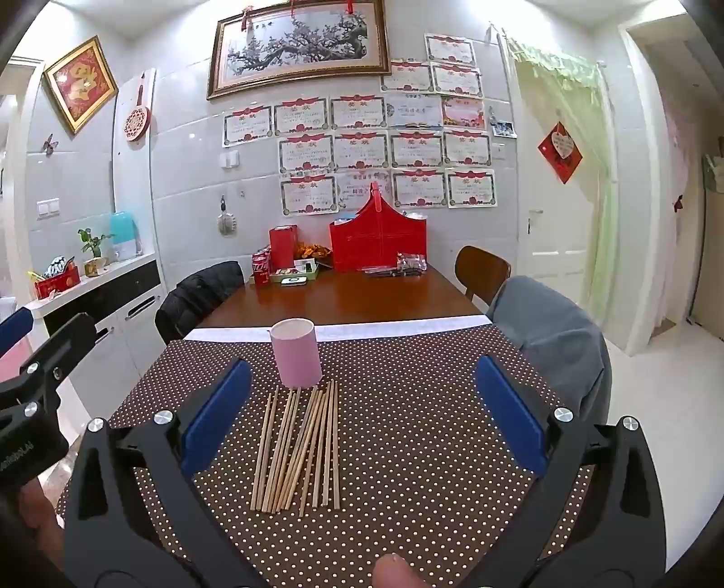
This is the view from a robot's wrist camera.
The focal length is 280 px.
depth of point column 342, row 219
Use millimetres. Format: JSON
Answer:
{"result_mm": 1267}
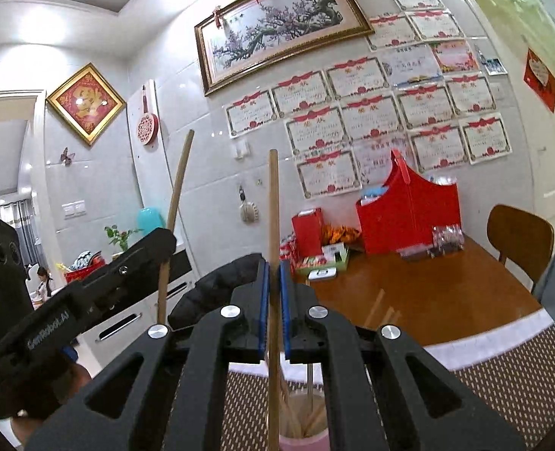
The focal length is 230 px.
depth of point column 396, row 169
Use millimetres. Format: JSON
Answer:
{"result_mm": 885}
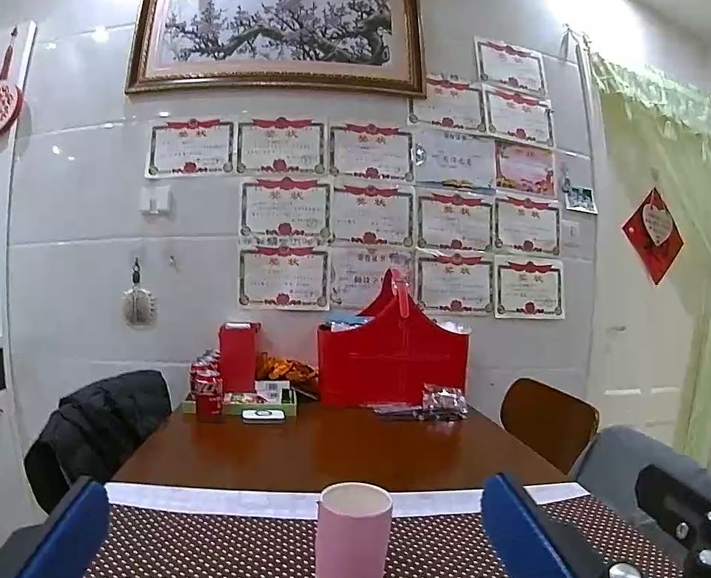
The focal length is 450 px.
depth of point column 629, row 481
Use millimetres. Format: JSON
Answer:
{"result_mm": 693}
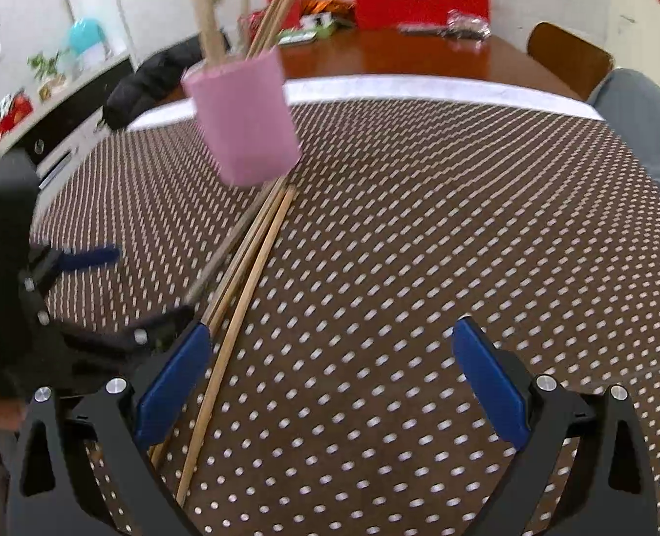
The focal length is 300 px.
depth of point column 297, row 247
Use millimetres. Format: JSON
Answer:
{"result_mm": 205}
